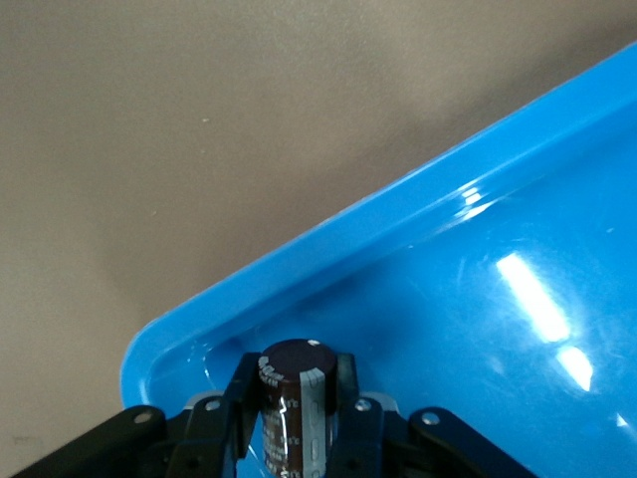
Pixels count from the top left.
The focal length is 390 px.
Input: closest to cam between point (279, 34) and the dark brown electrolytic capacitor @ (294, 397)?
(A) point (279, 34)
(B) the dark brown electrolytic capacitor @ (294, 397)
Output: B
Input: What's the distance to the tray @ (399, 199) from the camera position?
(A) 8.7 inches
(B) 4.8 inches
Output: B
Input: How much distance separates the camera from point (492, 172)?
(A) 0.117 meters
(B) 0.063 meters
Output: A
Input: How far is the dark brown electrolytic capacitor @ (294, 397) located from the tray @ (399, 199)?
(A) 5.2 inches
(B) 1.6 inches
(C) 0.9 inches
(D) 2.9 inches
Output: D
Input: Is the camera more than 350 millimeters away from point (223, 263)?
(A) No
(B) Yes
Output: A
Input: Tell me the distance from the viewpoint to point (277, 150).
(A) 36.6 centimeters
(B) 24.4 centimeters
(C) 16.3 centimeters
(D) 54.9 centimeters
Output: C
